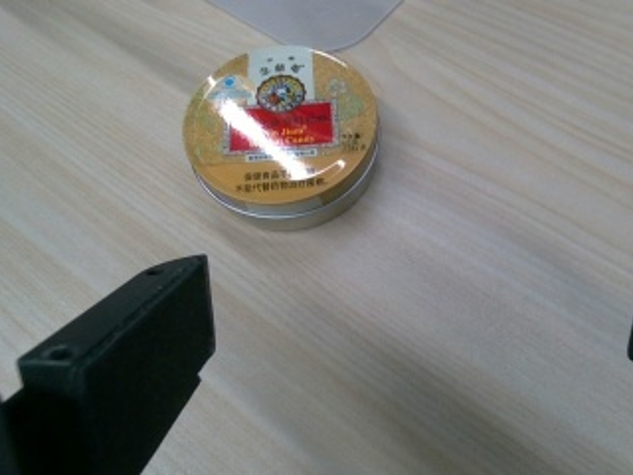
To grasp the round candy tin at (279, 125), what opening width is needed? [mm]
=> 67 millimetres
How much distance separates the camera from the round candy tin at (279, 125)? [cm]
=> 15.2 centimetres
